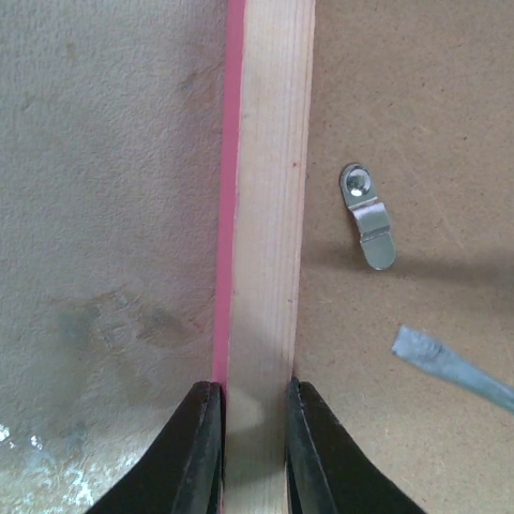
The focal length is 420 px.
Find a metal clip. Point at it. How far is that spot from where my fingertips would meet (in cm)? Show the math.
Where the fingertips would meet: pixel (254, 406), depth ≈ 9.5 cm
Metal clip: pixel (372, 218), depth ≈ 9.6 cm
Ahead = object depth − fingertip depth = 9.6 − 9.5 = 0.1 cm
Right of the fingertips ≈ 2.7 cm
Down from the fingertips ≈ -4.3 cm
Straight-line distance = √(ahead² + right² + down²) = √(0.1² + 2.7² + (-4.3)²) = 5.1 cm
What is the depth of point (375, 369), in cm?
10.4
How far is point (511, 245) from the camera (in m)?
0.106
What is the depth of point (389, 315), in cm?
10.2
